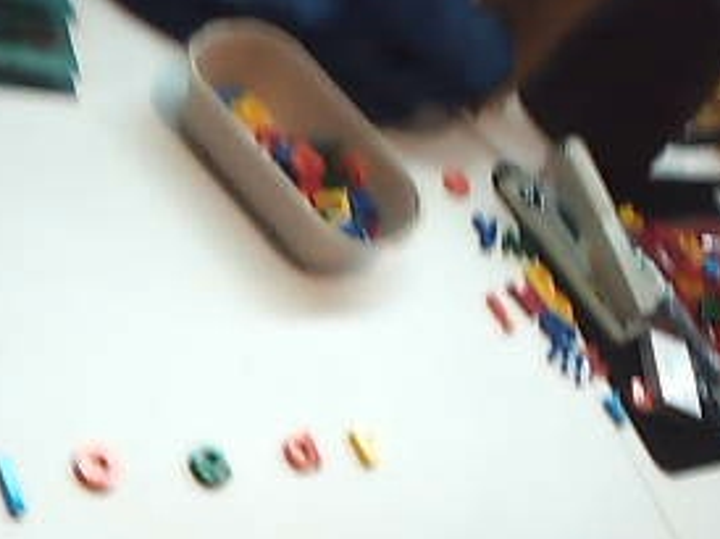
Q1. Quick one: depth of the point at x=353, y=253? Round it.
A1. Somewhere near 77cm.

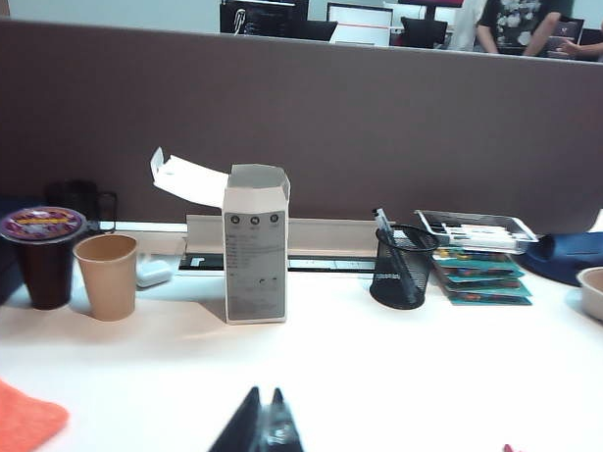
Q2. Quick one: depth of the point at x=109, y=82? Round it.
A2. Somewhere near 70cm.

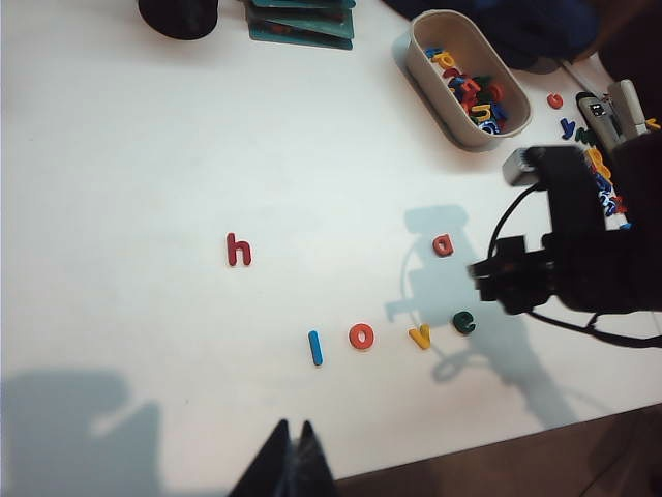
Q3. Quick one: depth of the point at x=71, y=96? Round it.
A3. Somewhere near 45cm.

